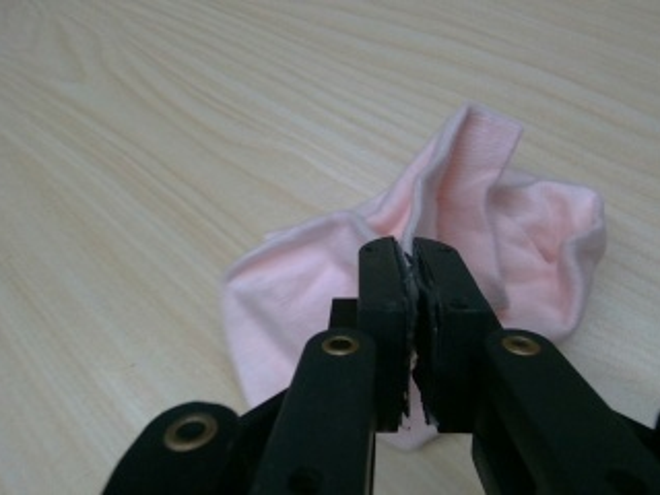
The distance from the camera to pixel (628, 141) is 164 millimetres.
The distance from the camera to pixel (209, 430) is 59 millimetres.
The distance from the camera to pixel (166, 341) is 174 millimetres.
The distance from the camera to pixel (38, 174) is 235 millimetres.
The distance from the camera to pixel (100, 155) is 230 millimetres.
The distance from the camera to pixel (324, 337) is 74 millimetres.
